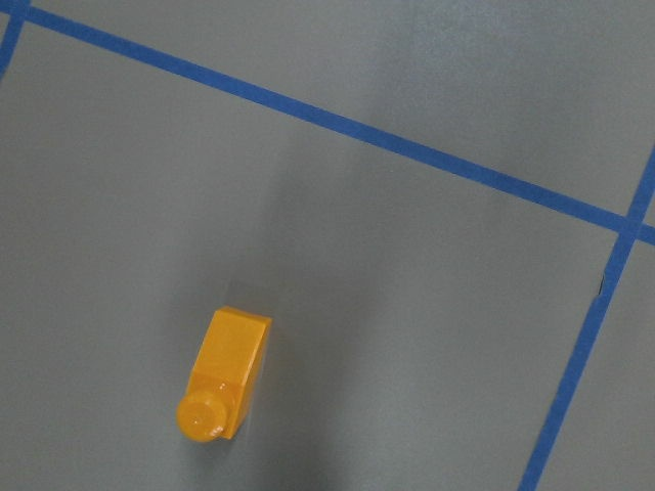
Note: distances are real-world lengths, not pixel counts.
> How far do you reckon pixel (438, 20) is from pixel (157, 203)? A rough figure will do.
20 cm
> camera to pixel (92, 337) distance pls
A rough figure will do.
30 cm
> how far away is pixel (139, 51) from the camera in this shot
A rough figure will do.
29 cm
